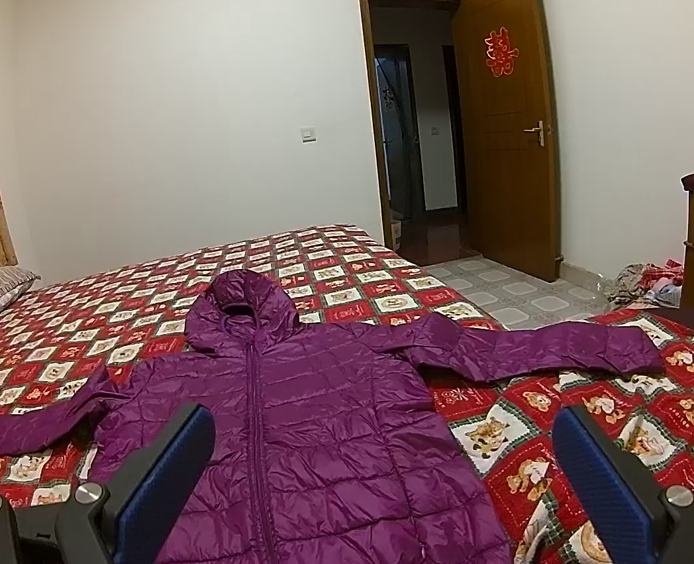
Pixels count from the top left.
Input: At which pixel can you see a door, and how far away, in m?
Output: (504, 122), 2.60m
